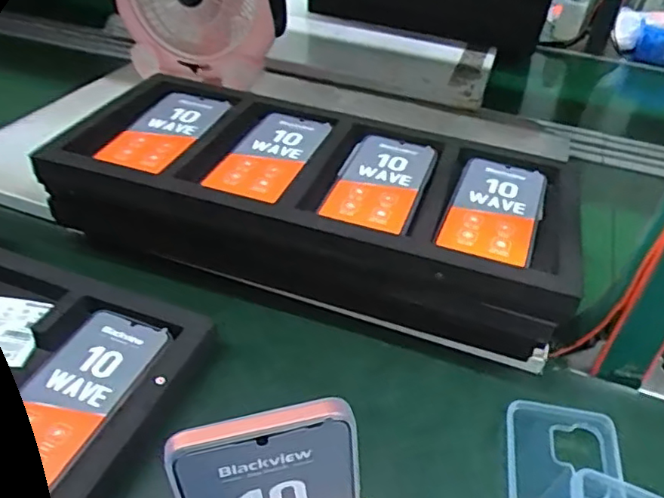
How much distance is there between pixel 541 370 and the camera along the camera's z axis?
0.524 metres

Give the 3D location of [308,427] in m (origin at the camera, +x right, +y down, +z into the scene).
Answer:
(-0.010, 0.074, 0.245)

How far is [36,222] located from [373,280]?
388 mm

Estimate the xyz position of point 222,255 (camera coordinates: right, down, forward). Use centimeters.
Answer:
(-10.1, 0.6, 53.8)

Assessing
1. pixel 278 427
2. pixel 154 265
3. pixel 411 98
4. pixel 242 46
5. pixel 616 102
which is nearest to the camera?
pixel 278 427

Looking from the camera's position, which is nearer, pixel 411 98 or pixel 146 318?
pixel 146 318

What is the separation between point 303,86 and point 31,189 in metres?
0.459

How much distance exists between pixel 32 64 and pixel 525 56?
95.2cm

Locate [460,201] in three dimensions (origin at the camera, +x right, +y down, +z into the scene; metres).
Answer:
(0.119, -0.044, 0.542)

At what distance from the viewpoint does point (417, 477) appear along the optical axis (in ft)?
1.425

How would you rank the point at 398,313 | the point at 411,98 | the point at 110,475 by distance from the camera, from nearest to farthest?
1. the point at 110,475
2. the point at 398,313
3. the point at 411,98

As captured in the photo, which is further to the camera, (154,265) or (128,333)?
(154,265)

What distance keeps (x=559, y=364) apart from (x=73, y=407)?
0.412 meters

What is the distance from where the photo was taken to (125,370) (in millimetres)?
469

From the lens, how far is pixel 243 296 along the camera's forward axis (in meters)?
0.581

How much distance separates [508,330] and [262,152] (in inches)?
11.54

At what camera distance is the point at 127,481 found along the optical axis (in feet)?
1.328

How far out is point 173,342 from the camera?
48.9 centimetres

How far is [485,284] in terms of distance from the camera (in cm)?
45.8

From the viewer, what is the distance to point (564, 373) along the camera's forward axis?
0.528m

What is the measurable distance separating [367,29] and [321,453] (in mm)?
1090

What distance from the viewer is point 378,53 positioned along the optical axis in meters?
1.085

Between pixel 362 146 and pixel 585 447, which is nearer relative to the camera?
pixel 585 447
